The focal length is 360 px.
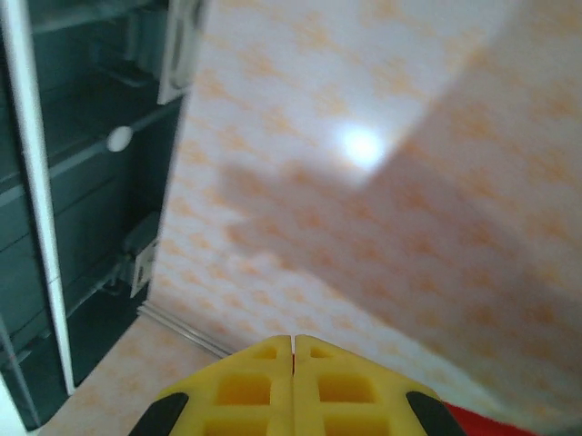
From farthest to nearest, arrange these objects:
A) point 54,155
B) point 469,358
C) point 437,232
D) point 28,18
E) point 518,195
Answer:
1. point 54,155
2. point 28,18
3. point 469,358
4. point 437,232
5. point 518,195

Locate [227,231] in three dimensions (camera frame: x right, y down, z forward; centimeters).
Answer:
(-14.0, 3.4, 74.7)

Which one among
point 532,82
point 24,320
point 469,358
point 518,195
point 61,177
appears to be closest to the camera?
point 532,82

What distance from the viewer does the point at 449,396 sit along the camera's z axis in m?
0.818

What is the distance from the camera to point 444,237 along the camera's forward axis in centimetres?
59.0

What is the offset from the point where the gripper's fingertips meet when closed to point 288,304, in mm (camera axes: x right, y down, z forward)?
(-14, 173, 730)

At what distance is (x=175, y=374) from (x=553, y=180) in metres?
0.941

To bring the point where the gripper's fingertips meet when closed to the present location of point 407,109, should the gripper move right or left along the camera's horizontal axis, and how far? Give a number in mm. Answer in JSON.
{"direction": "right", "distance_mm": 158}

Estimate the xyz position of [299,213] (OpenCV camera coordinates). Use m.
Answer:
(0.009, -0.004, 0.661)

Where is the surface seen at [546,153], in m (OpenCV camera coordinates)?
(0.333, -0.082, 0.466)

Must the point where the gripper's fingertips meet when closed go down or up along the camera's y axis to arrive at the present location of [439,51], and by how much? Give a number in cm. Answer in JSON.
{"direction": "up", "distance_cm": 24.1}

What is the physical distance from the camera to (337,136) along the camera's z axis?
1.809 ft

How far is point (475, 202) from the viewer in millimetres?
538

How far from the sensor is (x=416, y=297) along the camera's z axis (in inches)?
26.96

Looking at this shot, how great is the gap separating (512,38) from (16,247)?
9.904ft

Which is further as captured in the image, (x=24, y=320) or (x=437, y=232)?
(x=24, y=320)

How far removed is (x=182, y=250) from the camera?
830mm

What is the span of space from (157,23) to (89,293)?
2.560m

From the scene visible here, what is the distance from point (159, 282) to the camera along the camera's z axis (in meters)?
0.938

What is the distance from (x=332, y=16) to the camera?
460 millimetres

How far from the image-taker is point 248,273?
80.6 centimetres

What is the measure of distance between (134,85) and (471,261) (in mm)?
2658

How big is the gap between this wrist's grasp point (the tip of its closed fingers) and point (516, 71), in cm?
47.7

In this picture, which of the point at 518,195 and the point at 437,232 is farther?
the point at 437,232

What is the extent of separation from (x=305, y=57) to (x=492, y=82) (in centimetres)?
24.7

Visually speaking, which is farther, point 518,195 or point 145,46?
point 145,46

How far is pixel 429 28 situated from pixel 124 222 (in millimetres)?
3643
